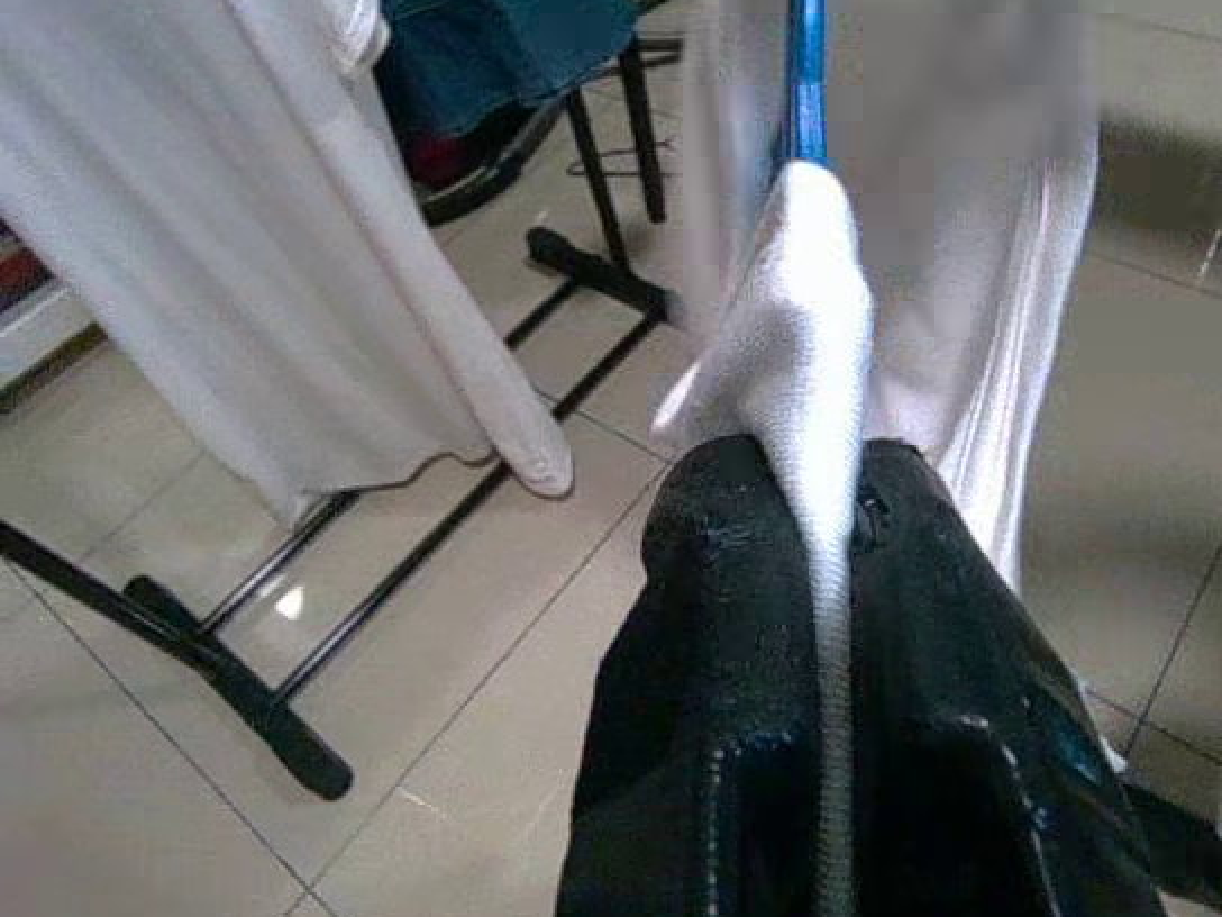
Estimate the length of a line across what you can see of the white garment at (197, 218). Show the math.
Actual span ≈ 30.7 cm
Endpoints: (61, 276), (392, 137)
Apparent span = √((392 − 61)² + (276 − 137)²) = 359 px
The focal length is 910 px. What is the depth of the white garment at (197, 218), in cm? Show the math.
Distance = focal length × actual span ÷ apparent span = 910 × 30.7 ÷ 359 = 77.8 cm
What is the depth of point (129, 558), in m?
1.081
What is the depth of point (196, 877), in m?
0.859
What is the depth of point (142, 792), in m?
0.910
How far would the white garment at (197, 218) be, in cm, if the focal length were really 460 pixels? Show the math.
Distance = focal length × actual span ÷ apparent span = 460 × 30.7 ÷ 359 = 39.3 cm
